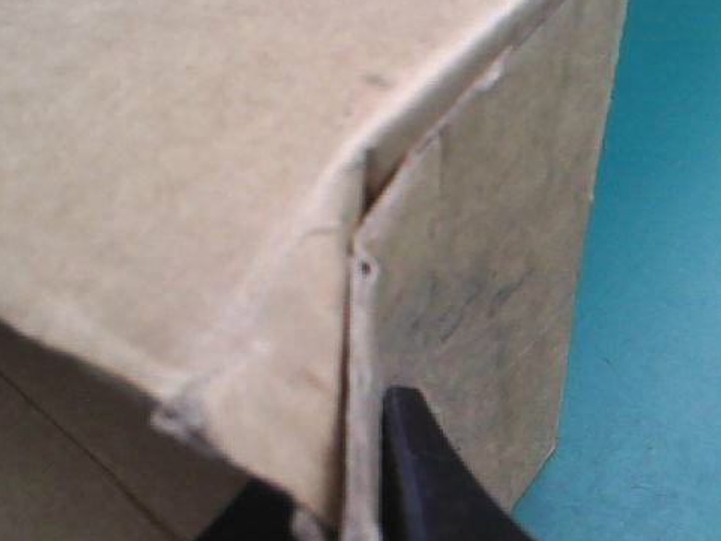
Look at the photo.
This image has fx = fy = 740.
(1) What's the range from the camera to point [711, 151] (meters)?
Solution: Roughly 0.316 m from the viewpoint.
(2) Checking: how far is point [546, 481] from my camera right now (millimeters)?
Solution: 252 mm.
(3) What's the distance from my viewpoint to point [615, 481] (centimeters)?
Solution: Close to 24.7 cm.
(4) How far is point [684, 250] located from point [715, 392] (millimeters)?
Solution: My estimate is 59 mm.
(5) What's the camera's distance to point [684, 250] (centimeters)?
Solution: 28.7 cm from the camera.
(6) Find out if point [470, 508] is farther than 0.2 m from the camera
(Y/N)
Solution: N.
